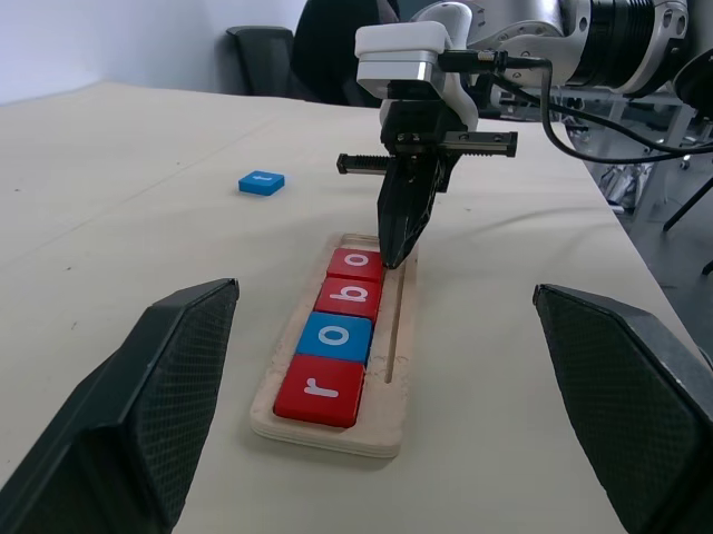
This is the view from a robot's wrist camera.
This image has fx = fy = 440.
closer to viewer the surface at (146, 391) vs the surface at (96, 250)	The surface at (146, 391).
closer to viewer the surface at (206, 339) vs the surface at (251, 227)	The surface at (206, 339).
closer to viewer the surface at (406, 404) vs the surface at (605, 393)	The surface at (605, 393).
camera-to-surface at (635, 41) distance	0.277 metres.
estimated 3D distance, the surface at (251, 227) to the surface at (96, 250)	0.112 metres.
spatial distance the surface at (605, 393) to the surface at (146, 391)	0.073 metres.
